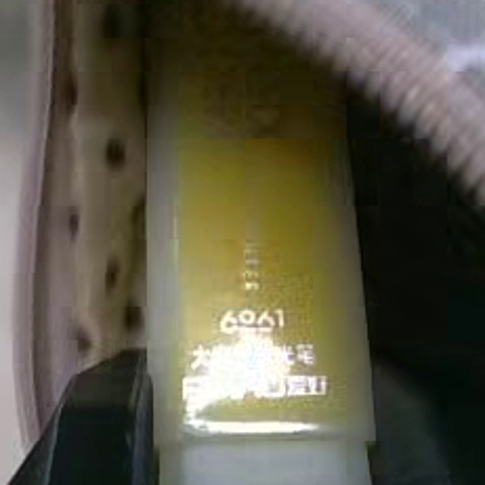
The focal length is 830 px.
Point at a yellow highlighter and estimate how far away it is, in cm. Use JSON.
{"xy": [252, 225], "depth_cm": 9.1}
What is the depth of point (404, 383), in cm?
8.1
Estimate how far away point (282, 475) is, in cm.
8.3
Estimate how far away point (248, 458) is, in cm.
8.3
